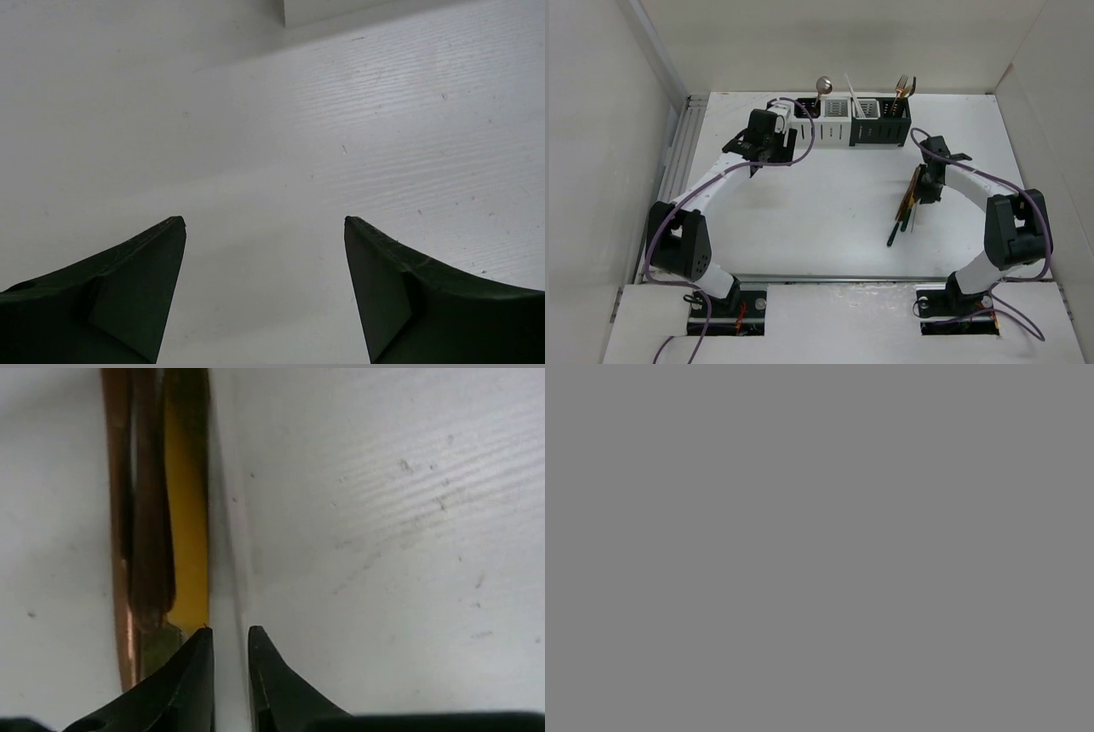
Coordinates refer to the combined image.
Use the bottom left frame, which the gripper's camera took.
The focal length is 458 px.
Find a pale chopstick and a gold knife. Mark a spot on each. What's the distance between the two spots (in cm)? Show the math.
Pale chopstick: at (226, 470), depth ≈ 13.9 cm
Gold knife: at (184, 470), depth ≈ 13.9 cm
Offset in the image plane ≈ 1.2 cm
Depth offset = 13.9 - 13.9 = 0.0 cm
Distance = sqrt(offset in the image plane^2 + depth offset^2) = sqrt(1.2^2 + 0.0^2) = 1.2 cm
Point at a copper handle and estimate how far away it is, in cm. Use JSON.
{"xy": [122, 470], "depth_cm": 13.9}
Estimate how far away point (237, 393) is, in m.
0.127
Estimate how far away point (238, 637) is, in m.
0.176
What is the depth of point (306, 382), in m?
0.124
